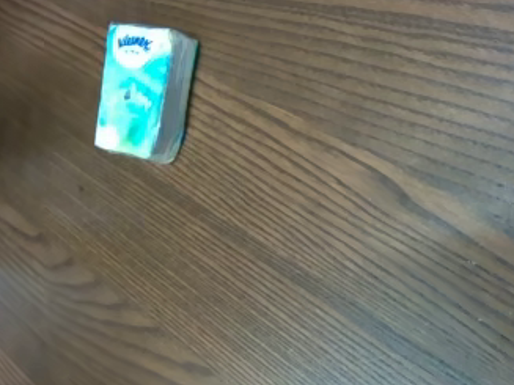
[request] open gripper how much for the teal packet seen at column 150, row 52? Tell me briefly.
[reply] About 2.1 inches, judging by the image.
